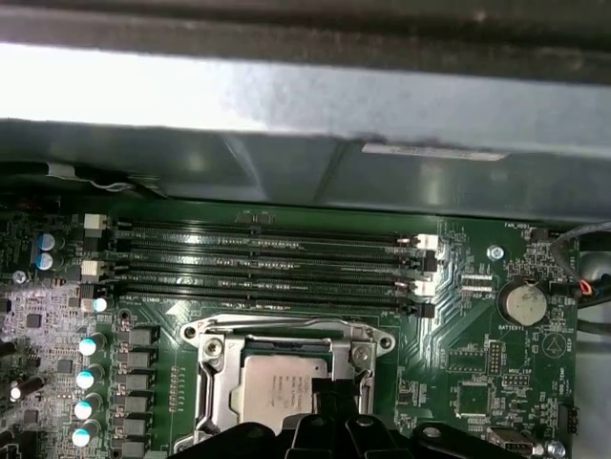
Please compare the cpu cover near <277, 338> and point <33, 127> and say which is nearer to the camera.

Point <33, 127>.

Can you tell me which is farther away, point <10, 168> or point <417, 431>?

Point <10, 168>.

Point <503, 327> vs the case wall near <305, 163>: is the first one farther from the camera?

Yes.

What depth does the camera see point <489, 432> at? (in inches)

7.2 inches.

In this picture, how far from the camera is point <152, 187>? (in inches)

7.0 inches.

